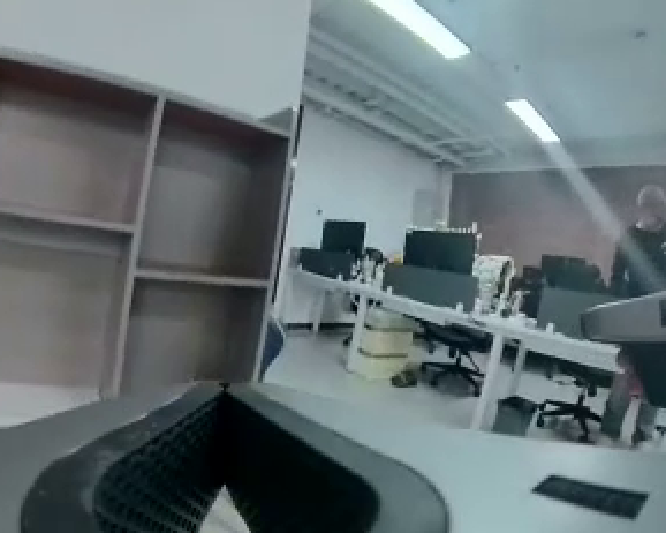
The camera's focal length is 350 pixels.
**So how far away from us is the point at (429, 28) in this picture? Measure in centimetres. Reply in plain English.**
The camera is separated from the point at (429, 28) by 188.7 centimetres.

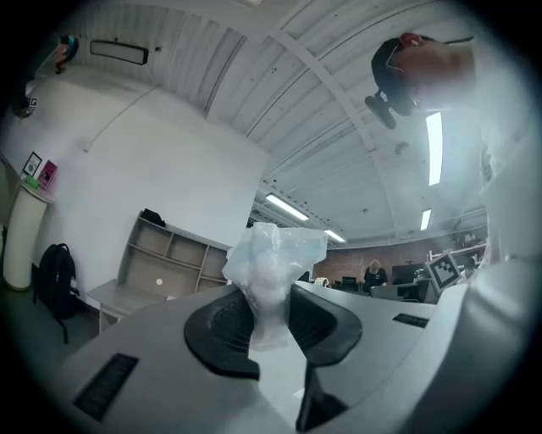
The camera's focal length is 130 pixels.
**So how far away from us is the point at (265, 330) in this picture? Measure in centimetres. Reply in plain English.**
The camera is separated from the point at (265, 330) by 8.2 centimetres.

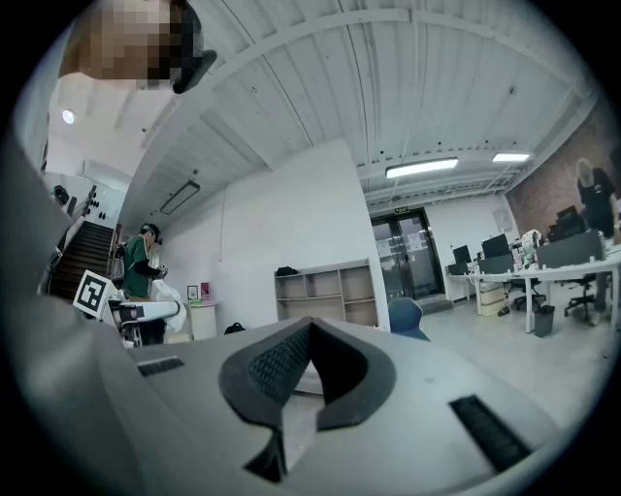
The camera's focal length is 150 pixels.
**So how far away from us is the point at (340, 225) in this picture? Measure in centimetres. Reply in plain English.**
The camera is separated from the point at (340, 225) by 138.9 centimetres.

